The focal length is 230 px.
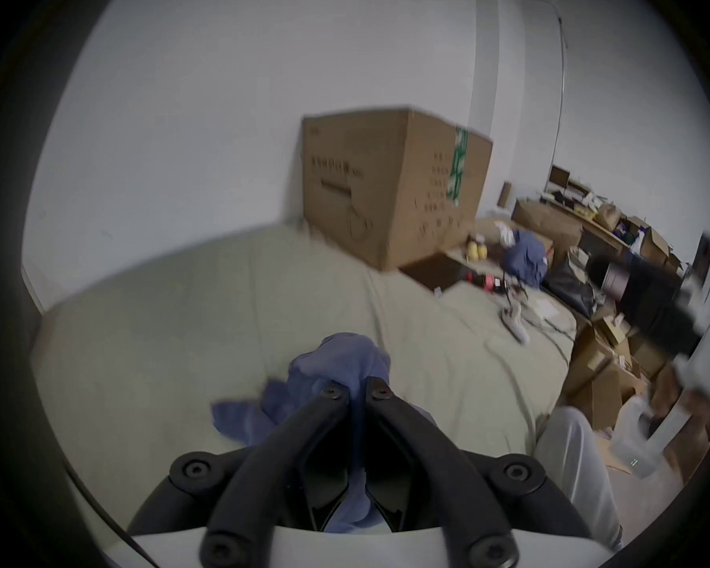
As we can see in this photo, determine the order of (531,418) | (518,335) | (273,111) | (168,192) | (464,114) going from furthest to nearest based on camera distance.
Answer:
(464,114) > (273,111) > (168,192) > (518,335) > (531,418)

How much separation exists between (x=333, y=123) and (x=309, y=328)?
0.68 m

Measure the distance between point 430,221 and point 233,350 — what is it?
0.67m

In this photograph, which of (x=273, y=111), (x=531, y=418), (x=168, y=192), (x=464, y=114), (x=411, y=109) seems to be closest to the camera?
(x=531, y=418)

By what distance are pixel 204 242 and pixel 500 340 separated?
111.2cm

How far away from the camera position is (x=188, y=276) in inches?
23.79

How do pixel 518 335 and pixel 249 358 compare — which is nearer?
pixel 249 358

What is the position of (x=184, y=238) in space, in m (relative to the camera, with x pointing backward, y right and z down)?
(-0.766, -0.723, -0.190)

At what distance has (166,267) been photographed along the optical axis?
25.06 inches

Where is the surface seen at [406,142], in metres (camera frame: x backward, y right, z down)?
(-0.470, 0.124, -0.347)

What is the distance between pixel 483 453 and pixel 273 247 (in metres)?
0.85

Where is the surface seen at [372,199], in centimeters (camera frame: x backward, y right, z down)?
(-63.6, 5.2, -25.1)

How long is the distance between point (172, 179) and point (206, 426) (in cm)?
85.3

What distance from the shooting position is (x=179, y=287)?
557 millimetres

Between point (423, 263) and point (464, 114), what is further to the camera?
point (464, 114)

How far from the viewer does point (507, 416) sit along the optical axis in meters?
0.33

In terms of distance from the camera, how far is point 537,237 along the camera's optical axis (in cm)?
105.4

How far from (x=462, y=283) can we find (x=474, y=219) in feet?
1.31

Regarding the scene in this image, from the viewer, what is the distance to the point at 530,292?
0.68 m

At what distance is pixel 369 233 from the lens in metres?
0.69

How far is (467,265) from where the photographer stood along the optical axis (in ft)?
2.64

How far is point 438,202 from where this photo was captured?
2.186 ft

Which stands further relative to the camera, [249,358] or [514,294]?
[514,294]
